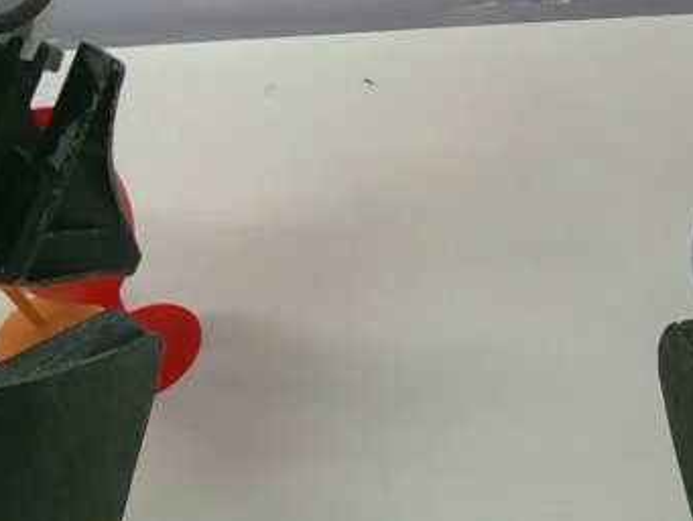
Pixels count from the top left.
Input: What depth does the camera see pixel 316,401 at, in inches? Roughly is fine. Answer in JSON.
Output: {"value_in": 20}
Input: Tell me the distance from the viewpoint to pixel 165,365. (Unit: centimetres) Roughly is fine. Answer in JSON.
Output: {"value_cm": 55}
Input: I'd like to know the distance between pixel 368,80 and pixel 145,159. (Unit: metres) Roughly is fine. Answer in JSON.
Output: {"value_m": 0.19}
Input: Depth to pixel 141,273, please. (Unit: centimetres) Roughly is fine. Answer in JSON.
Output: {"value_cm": 61}
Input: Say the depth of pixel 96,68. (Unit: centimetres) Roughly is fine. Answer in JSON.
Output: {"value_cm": 34}
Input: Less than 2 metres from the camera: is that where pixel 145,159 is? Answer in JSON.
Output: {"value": true}
